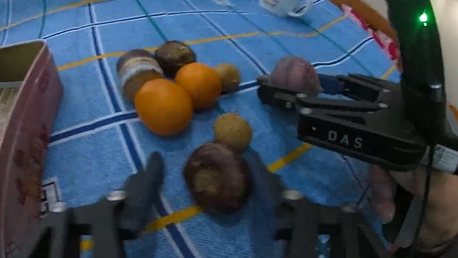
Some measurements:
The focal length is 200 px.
The distance from the orange seen at [163, 105] to the dark brown wrinkled fruit seen at [218, 178] is 0.055 m.
Measured across, the orange seen at [163, 105] comes to 0.034 m.
From where the picture was taken, the dark brown wrinkled fruit seen at [218, 178] is about 0.101 m away.
